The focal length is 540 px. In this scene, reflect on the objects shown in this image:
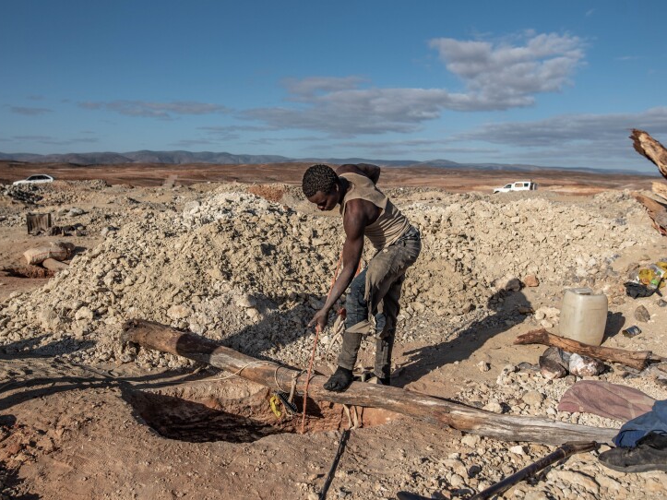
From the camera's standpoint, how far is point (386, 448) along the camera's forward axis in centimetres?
320

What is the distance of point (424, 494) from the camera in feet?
9.02

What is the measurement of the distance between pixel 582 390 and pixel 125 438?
305 cm

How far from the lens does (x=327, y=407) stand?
409 cm

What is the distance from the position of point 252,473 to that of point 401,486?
78 cm

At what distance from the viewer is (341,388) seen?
3596 mm

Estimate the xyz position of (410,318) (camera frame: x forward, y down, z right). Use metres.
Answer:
(5.56, 0.70, 0.78)

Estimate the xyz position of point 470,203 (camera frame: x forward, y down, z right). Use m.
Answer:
(8.77, -0.75, 2.19)

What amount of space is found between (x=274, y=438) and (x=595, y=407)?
2140 millimetres

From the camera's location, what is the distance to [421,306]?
5.72 m

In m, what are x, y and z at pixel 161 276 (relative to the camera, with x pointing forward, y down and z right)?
(5.25, 0.26, -1.70)

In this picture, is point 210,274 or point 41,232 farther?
point 41,232

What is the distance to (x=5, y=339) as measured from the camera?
4.62 metres

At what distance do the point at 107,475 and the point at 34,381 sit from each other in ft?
4.08

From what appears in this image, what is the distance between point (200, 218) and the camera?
6784 millimetres

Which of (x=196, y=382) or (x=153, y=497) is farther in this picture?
(x=196, y=382)

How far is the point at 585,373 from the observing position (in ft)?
14.0

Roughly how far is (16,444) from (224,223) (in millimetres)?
3500

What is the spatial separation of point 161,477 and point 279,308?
2530mm

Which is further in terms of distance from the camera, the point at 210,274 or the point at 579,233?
the point at 579,233

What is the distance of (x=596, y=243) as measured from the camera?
22.4 feet

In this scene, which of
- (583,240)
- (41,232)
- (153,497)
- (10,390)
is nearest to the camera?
(153,497)

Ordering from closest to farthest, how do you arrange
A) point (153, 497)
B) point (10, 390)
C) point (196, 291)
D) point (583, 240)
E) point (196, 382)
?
point (153, 497) < point (10, 390) < point (196, 382) < point (196, 291) < point (583, 240)
